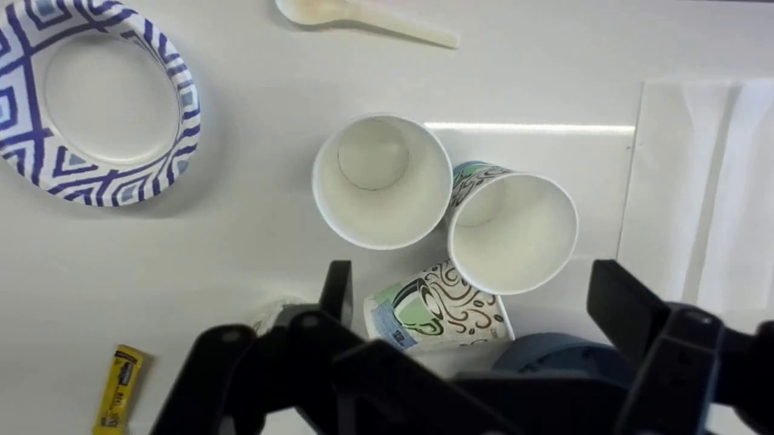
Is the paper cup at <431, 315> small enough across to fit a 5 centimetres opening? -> No.
